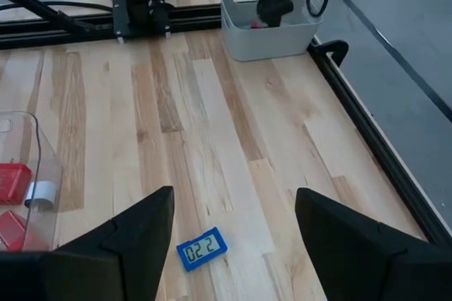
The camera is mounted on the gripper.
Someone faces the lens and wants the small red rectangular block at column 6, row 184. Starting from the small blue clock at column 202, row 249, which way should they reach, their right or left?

right

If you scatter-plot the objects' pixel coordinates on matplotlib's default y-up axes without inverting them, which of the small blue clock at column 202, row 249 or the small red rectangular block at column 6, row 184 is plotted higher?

the small blue clock

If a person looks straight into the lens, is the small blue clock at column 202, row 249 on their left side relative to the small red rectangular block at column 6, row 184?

yes

